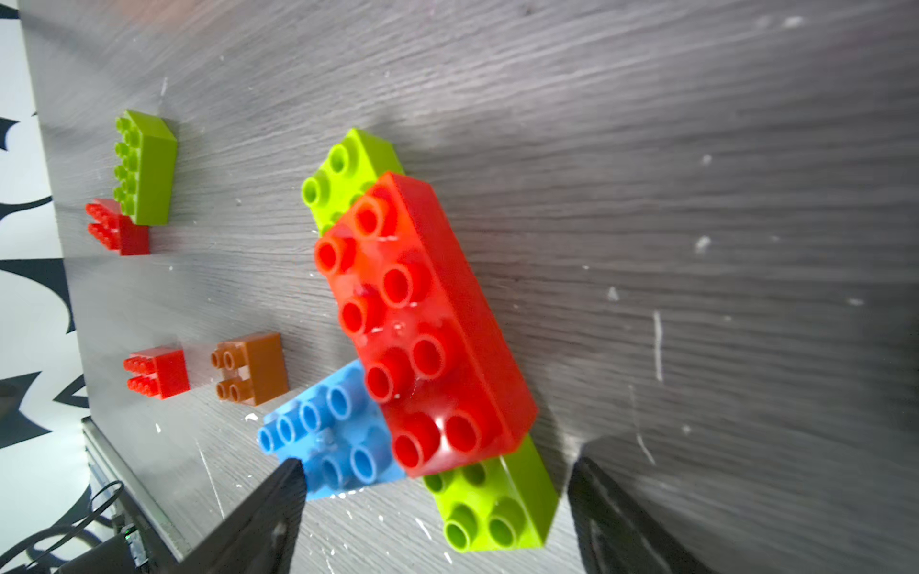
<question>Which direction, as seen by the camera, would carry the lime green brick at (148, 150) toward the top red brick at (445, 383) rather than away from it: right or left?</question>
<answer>right</answer>
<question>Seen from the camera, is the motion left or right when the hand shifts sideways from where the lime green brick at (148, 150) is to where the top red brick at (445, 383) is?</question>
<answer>right</answer>
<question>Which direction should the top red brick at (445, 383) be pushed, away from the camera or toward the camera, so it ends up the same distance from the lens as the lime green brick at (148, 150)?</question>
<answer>away from the camera</answer>
